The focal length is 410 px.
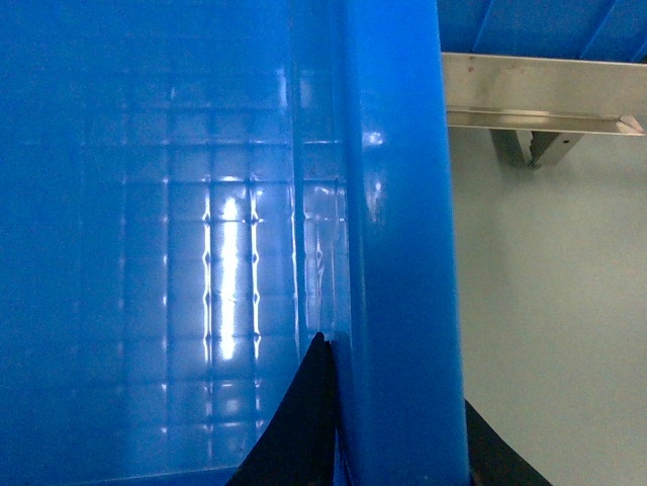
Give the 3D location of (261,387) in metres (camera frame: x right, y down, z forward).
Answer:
(-0.036, 0.069, 0.209)

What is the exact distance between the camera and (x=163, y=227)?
217mm

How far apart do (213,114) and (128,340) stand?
13.0cm

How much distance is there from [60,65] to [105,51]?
2.4cm

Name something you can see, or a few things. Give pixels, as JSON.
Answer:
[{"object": "metal shelf rail", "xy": [535, 96]}, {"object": "bracket", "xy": [535, 147]}]

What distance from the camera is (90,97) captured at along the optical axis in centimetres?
22.1

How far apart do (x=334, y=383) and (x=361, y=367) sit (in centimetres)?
1.7

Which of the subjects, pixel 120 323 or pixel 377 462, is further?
pixel 120 323

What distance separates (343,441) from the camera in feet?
0.247

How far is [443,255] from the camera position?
0.207ft

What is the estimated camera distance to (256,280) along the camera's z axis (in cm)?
21.5

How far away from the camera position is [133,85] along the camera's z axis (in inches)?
8.97

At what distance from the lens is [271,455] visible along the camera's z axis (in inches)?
2.40

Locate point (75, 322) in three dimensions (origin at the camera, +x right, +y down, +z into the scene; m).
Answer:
(-0.130, 0.035, 0.205)

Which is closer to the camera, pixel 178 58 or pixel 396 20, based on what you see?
pixel 396 20

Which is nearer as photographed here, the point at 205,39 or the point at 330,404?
the point at 330,404

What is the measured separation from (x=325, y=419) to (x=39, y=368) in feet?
0.653

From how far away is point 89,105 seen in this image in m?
0.221
